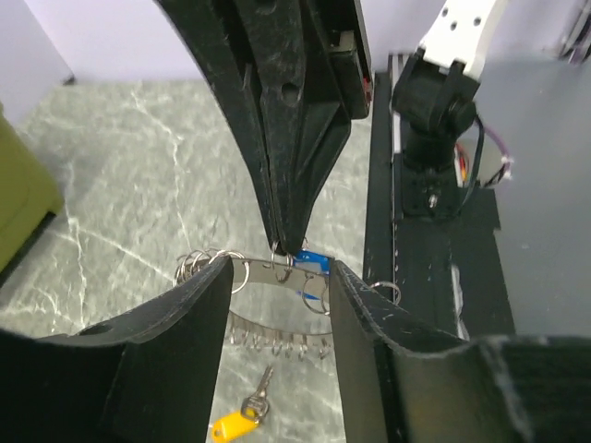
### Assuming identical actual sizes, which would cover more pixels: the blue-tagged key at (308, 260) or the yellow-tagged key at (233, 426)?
the blue-tagged key

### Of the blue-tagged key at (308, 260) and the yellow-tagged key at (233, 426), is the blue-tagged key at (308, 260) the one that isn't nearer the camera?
no

